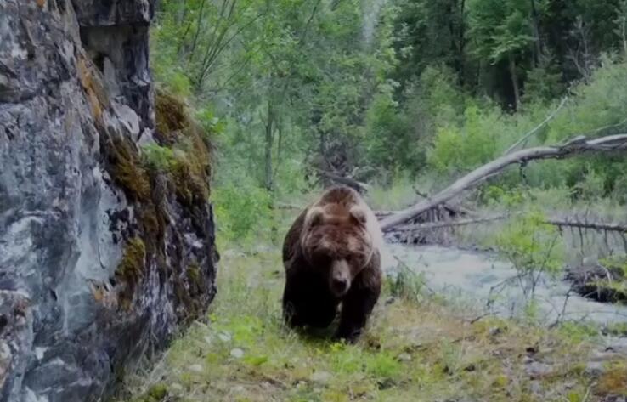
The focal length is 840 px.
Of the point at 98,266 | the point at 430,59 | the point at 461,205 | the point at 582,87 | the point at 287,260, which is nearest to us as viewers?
the point at 98,266

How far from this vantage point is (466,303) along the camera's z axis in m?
8.36

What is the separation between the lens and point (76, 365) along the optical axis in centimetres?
344

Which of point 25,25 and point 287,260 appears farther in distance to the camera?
point 287,260

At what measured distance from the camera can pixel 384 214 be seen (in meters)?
11.6

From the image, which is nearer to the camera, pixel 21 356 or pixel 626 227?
pixel 21 356

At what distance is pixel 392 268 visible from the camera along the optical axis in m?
10.0

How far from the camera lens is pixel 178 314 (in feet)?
16.6

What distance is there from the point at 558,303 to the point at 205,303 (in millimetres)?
5169

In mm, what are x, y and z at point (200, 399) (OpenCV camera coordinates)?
(-564, 985, 4156)

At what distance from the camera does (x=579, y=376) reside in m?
4.75

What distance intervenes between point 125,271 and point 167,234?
106cm

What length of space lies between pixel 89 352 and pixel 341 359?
2273 mm

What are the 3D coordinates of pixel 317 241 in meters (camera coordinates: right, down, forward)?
(0.03, 0.30, 6.21)

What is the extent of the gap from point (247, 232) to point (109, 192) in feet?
20.9

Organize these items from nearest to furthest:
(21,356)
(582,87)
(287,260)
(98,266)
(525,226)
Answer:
(21,356), (98,266), (287,260), (525,226), (582,87)

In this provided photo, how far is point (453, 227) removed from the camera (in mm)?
12328

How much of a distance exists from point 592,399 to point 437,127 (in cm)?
2398

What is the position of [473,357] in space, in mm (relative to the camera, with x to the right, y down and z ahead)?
(1081, 1055, 5641)

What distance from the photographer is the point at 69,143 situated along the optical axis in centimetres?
323

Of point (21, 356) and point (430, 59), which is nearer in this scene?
point (21, 356)

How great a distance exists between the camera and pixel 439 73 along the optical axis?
3403 cm

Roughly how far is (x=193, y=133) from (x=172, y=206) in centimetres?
76
